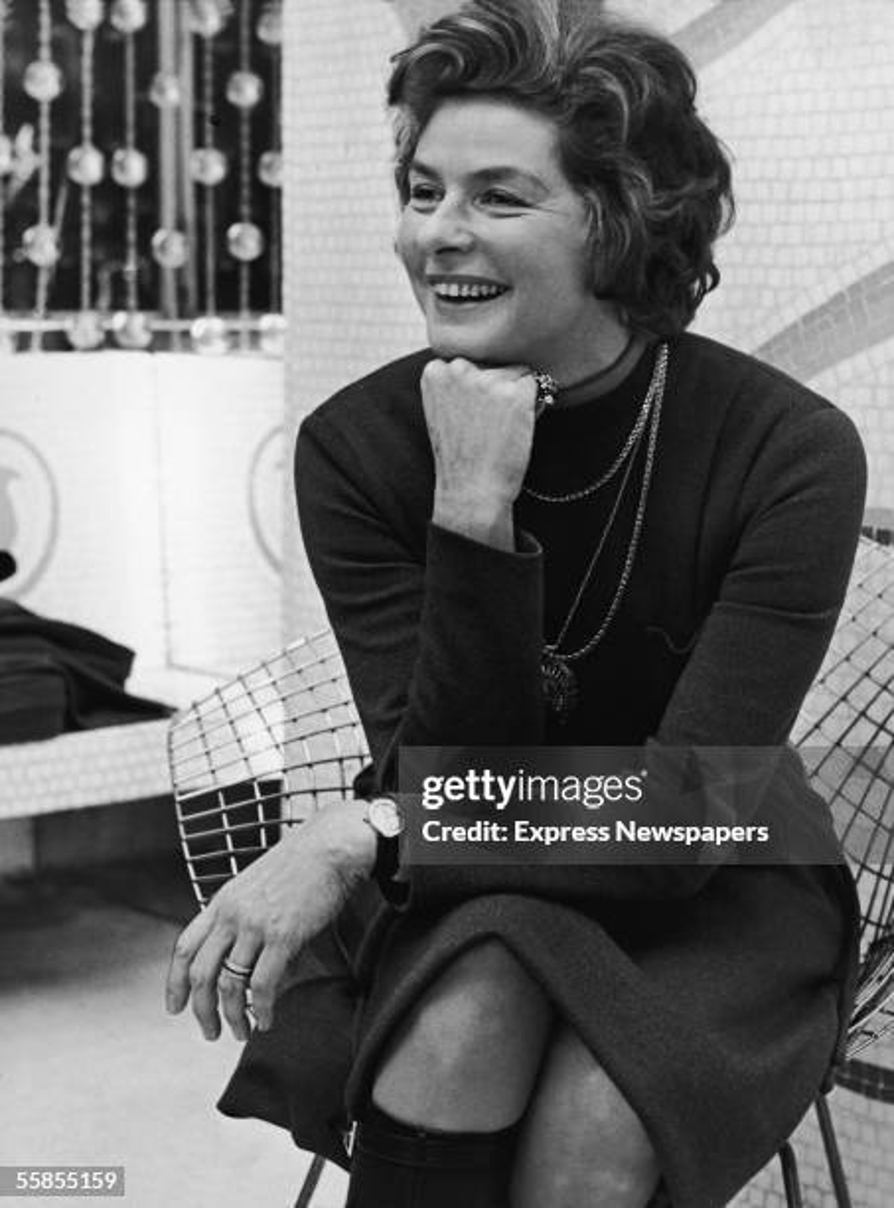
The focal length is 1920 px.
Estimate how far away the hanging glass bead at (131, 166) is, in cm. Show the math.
Opposite edges: (131, 147), (131, 189)
Real size ≈ 10.4 cm
Apparent size = 189 - 147 = 42 px
Distance = focal length * real size / apparent size = 1920 * 10.4 / 42 = 475.4 cm
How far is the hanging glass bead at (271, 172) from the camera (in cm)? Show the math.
Opposite edges: (271, 150), (271, 188)
Real size ≈ 9.6 cm
Apparent size = 188 - 150 = 38 px
Distance = focal length * real size / apparent size = 1920 * 9.6 / 38 = 485.1 cm
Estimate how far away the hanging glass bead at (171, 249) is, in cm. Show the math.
Opposite edges: (169, 227), (169, 270)
Real size ≈ 10.7 cm
Apparent size = 270 - 227 = 43 px
Distance = focal length * real size / apparent size = 1920 * 10.7 / 43 = 477.8 cm
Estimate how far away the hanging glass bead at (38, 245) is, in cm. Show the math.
Opposite edges: (40, 223), (40, 268)
Real size ≈ 11.1 cm
Apparent size = 268 - 223 = 45 px
Distance = focal length * real size / apparent size = 1920 * 11.1 / 45 = 473.6 cm
